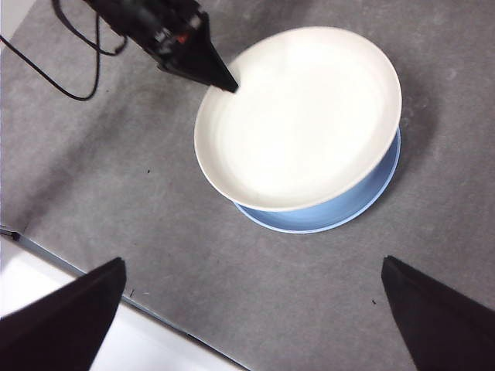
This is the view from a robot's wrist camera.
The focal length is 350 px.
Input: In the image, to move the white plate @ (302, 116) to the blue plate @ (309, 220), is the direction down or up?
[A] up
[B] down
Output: [B]
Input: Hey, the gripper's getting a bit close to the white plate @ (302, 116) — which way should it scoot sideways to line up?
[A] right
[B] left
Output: [A]
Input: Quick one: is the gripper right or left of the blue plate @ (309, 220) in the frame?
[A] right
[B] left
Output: [B]
